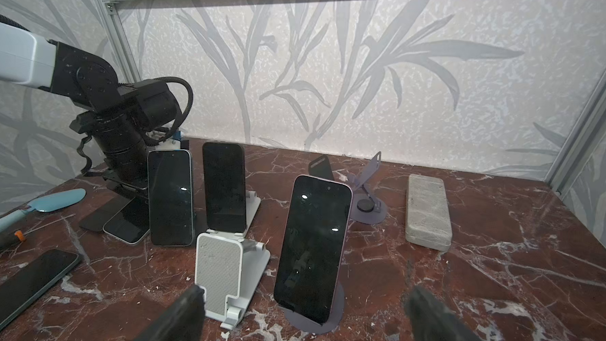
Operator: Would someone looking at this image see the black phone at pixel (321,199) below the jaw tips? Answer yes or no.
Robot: No.
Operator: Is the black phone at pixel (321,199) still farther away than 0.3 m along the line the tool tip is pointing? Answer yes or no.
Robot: no
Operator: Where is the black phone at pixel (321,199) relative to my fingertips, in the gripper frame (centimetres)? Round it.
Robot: The gripper should go 2 cm to the right, 6 cm down and 15 cm forward.
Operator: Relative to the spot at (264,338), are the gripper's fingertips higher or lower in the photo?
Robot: In the photo, the gripper's fingertips appear higher than the spot at (264,338).
